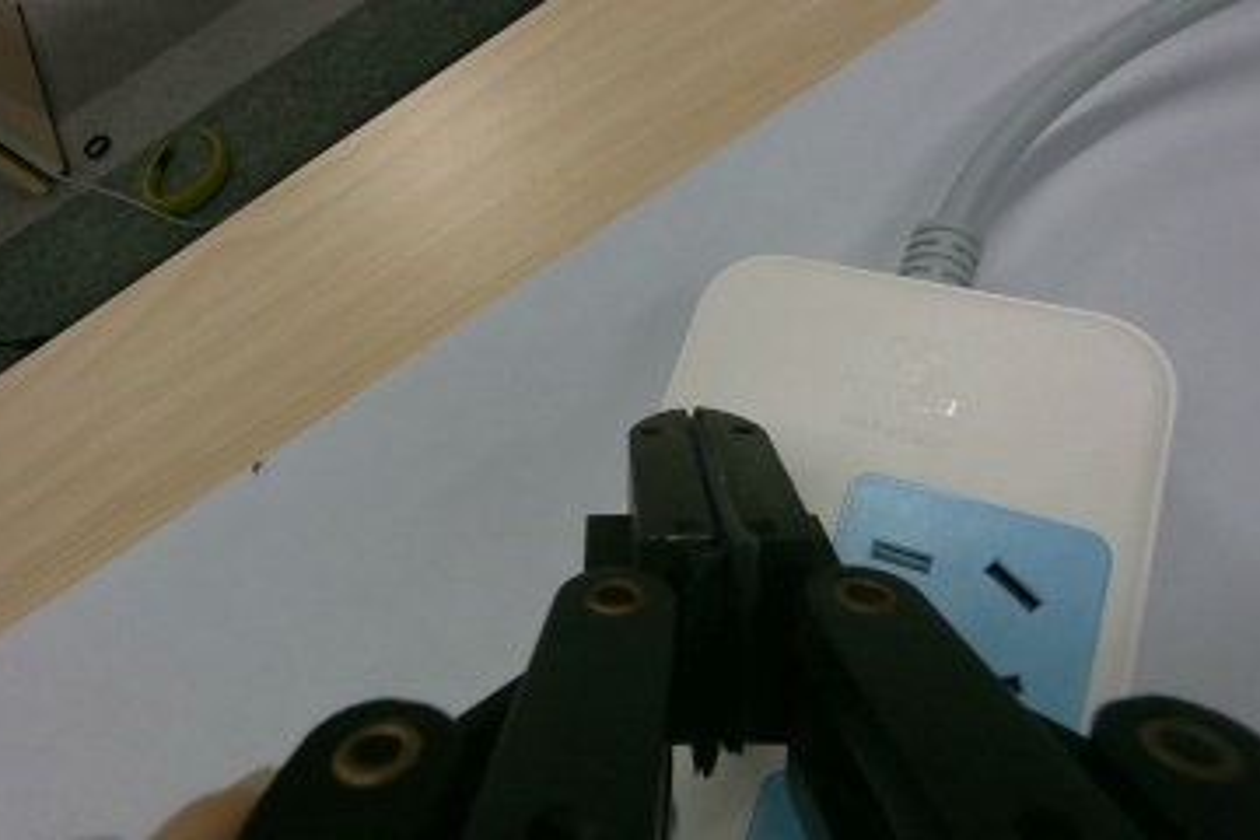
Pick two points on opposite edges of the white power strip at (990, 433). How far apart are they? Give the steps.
Real size ≈ 7.1 cm
Edges: (749, 263), (1149, 546)
Apparent size = √((1149 − 749)² + (546 − 263)²) = 490 px
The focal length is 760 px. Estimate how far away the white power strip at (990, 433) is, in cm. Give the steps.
Depth = focal length × real size ÷ apparent size = 760 × 7.1 ÷ 490 = 11.0 cm
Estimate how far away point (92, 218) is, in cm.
125.2
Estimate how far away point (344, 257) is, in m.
0.220
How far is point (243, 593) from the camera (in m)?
0.163
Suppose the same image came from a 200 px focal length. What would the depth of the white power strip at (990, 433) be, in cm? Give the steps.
Depth = focal length × real size ÷ apparent size = 200 × 7.1 ÷ 490 = 2.9 cm
